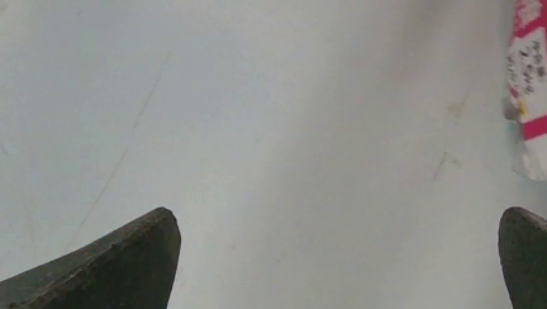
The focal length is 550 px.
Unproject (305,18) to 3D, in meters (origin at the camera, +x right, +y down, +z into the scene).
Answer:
(0.025, -0.099, 0.398)

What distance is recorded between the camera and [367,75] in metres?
0.393

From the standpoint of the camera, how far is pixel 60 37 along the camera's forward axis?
0.379m

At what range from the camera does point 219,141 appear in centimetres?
37.3

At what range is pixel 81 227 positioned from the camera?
0.355m

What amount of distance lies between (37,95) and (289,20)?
17.5 centimetres

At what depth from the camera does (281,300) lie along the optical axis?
1.165 feet

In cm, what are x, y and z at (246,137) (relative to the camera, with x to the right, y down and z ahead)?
(-1.7, -1.2, 37.5)

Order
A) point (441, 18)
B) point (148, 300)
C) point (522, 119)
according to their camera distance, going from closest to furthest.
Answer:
point (148, 300), point (522, 119), point (441, 18)

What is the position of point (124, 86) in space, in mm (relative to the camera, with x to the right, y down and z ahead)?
(-97, -45, 375)

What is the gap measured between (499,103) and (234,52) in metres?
0.201

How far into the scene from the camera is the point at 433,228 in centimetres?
37.4

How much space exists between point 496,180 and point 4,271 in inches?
13.01

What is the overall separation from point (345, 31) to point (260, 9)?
0.063 meters

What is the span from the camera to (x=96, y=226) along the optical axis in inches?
13.99

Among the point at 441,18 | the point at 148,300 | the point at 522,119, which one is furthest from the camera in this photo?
the point at 441,18

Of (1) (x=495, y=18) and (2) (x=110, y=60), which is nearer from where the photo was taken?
(2) (x=110, y=60)

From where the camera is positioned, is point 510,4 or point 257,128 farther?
point 510,4

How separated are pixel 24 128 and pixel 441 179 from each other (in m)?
0.279

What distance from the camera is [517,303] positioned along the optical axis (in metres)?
0.128

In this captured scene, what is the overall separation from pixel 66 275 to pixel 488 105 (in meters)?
0.361

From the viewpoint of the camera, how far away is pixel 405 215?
0.373 metres

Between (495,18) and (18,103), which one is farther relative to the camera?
(495,18)
